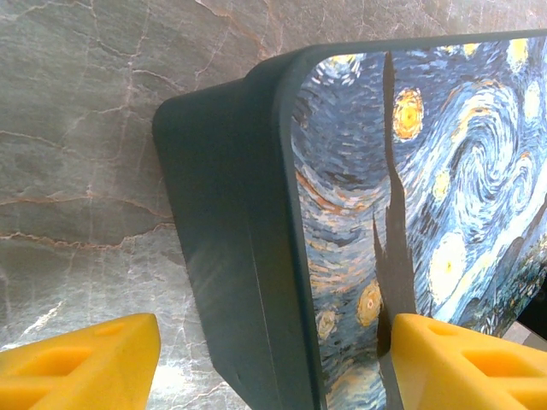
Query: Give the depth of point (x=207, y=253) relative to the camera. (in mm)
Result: 107
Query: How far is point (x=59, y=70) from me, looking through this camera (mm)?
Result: 99
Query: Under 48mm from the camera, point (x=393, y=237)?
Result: No
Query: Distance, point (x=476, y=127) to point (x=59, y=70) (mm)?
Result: 128
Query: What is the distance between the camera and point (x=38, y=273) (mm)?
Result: 104
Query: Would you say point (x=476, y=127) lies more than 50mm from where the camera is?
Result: Yes
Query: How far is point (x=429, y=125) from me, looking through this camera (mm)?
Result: 86
